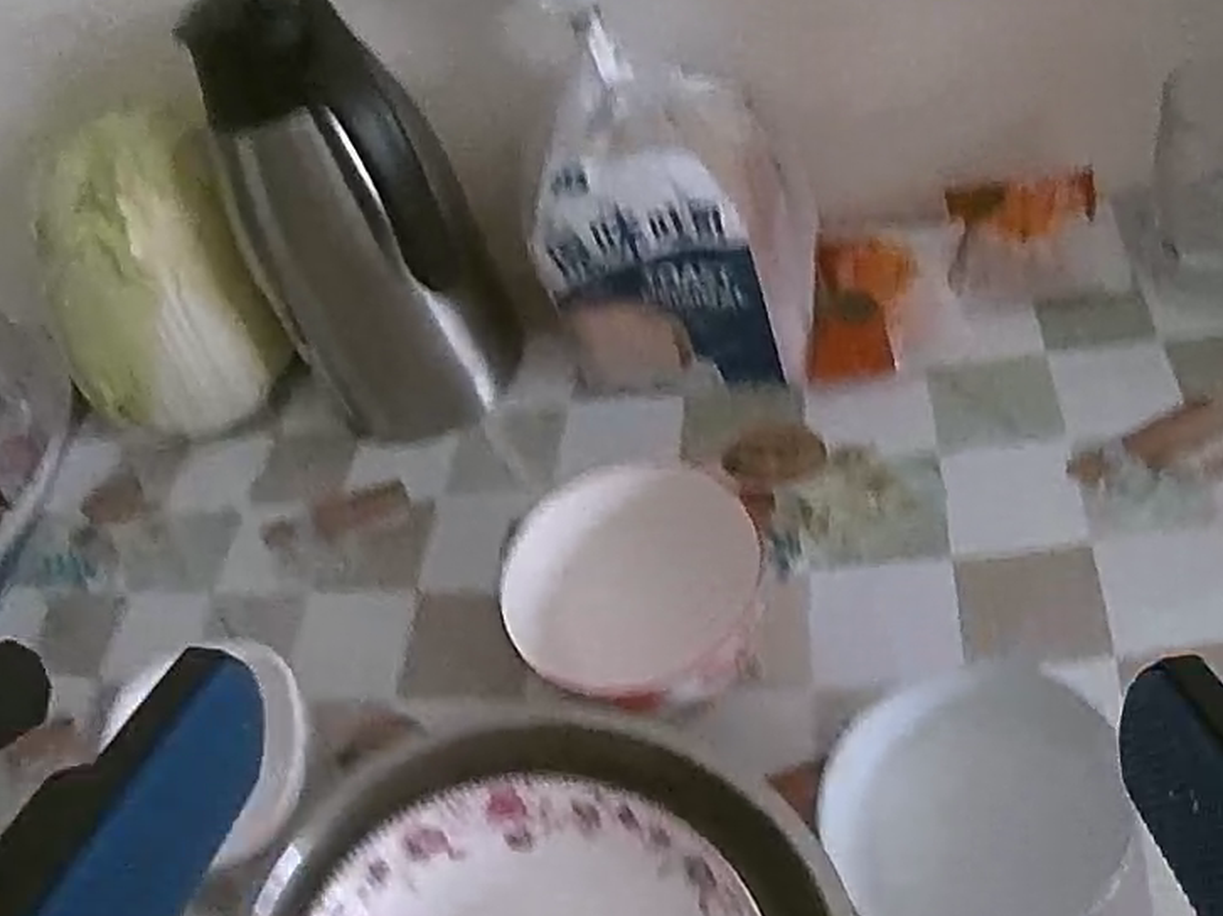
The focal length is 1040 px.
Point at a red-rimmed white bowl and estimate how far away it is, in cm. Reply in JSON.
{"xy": [640, 568], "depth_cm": 46.9}
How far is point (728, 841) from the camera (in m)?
0.342
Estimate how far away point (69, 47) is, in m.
0.563
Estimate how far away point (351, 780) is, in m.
0.377
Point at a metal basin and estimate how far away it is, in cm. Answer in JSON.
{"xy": [733, 812], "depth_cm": 34.8}
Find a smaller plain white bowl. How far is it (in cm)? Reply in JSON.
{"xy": [967, 812], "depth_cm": 35.5}
